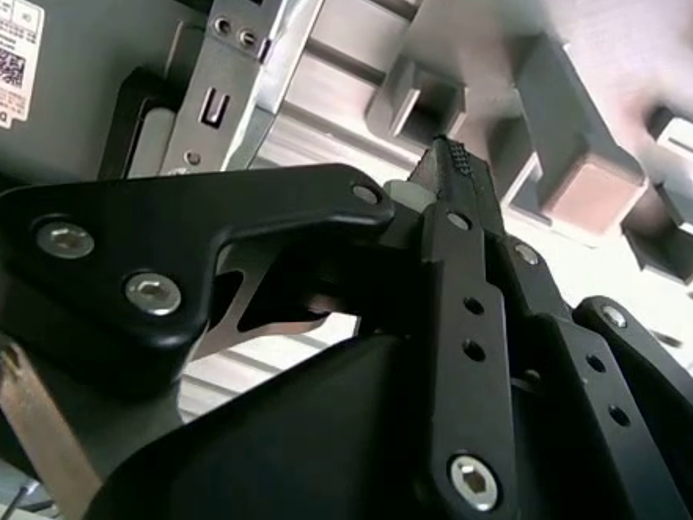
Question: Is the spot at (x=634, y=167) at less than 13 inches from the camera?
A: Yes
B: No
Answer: A

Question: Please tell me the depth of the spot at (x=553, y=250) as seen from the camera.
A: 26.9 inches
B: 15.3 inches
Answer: B

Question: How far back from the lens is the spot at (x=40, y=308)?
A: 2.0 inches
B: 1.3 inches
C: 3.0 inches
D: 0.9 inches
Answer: C

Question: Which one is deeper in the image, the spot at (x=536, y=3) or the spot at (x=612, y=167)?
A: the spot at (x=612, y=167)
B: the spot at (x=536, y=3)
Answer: B

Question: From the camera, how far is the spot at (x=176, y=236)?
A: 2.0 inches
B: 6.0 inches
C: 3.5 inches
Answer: C

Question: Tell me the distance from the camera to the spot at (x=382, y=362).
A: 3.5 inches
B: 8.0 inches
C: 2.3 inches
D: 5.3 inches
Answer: A

